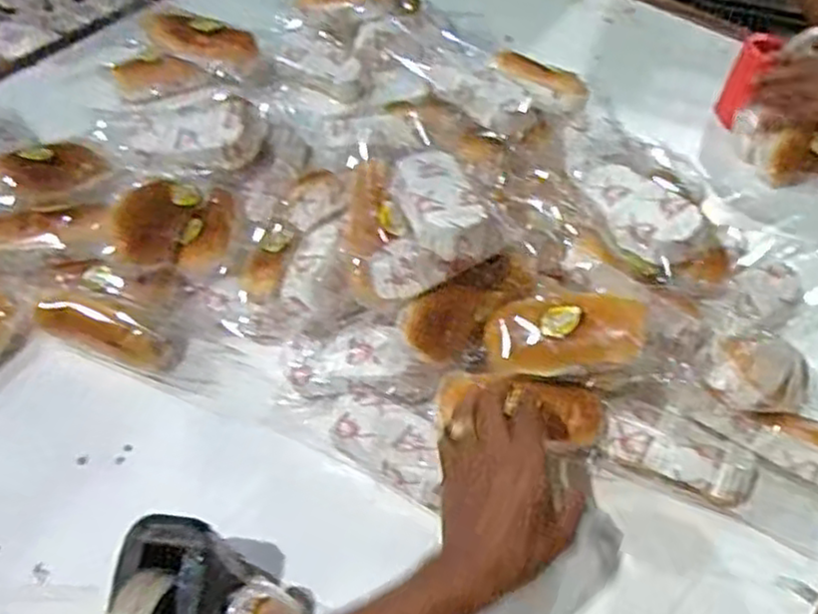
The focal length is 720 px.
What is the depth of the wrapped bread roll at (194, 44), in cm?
95.3
